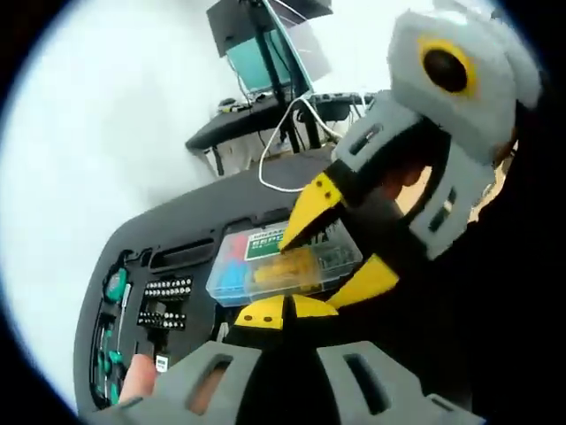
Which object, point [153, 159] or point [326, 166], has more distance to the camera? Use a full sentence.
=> Between point [153, 159] and point [326, 166], the object deeper in the scene is point [153, 159].
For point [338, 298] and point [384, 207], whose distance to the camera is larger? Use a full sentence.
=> In this photo, of point [338, 298] and point [384, 207], the more distant one is point [384, 207].
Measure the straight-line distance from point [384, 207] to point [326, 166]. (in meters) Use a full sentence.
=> distance from point [384, 207] to point [326, 166] is roughly 0.122 m
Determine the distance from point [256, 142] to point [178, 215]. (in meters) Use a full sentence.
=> From point [256, 142] to point [178, 215] it is 1.853 m.
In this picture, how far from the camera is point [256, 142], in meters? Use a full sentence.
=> Point [256, 142] lies at roughly 1.970 m from the camera.
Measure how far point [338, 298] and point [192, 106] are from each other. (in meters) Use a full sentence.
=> The distance from point [338, 298] to point [192, 106] is 1.341 m.
